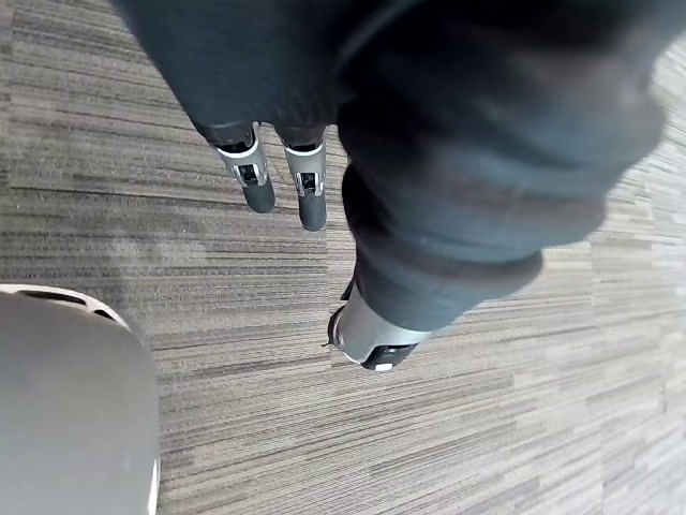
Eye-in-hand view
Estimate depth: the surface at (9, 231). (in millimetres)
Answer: 392mm
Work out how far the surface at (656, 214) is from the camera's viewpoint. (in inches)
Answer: 42.2in
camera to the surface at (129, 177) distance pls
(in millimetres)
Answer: 445mm
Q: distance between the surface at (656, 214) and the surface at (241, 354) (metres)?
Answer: 1.348m
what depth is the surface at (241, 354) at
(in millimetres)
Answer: 506mm
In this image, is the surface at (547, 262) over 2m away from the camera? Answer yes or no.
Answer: no
